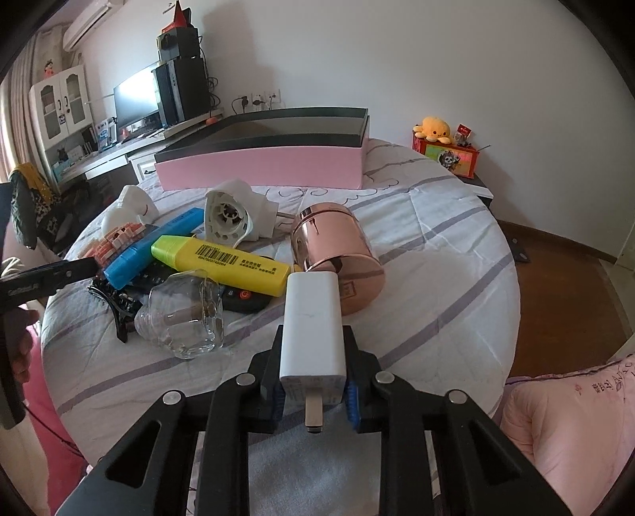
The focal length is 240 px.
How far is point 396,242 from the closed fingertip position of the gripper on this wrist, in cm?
9.4

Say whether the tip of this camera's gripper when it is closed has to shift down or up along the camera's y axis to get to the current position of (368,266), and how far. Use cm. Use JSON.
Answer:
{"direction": "up", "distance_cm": 3.9}

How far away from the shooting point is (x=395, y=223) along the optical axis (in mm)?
189

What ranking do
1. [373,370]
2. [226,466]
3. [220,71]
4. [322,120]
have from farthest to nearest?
[220,71] > [322,120] > [373,370] > [226,466]

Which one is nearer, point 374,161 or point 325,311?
point 325,311

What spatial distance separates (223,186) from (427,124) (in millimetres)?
1157

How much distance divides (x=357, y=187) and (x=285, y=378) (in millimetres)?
211

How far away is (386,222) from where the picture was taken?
0.19 m

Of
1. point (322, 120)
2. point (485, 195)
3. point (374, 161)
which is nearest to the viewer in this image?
point (374, 161)

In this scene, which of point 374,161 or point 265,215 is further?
point 374,161

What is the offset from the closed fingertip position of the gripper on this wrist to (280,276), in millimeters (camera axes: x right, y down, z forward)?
(-19, -34, 5)

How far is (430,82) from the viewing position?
85.7 cm

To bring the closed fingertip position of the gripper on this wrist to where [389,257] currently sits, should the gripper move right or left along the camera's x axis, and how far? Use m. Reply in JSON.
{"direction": "right", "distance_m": 0.052}

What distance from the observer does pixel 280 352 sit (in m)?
0.09

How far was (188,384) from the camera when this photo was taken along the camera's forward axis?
104 millimetres

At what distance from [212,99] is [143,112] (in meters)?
0.48

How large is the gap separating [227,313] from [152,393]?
0.07m

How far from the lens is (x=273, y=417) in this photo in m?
0.06

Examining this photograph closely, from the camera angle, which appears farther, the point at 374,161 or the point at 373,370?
the point at 374,161

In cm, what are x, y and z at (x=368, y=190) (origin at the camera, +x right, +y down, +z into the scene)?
(5.7, -8.2, 23.4)

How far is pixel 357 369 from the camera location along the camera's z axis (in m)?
0.08

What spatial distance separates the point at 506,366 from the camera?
0.10 metres

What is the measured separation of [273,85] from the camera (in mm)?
1036

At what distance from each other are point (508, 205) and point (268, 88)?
5.381 feet

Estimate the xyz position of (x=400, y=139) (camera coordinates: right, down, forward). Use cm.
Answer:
(48.1, -71.8, 113.1)

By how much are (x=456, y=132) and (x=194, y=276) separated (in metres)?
1.45

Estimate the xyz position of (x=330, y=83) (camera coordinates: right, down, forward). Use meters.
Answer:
(0.092, -0.971, 0.990)
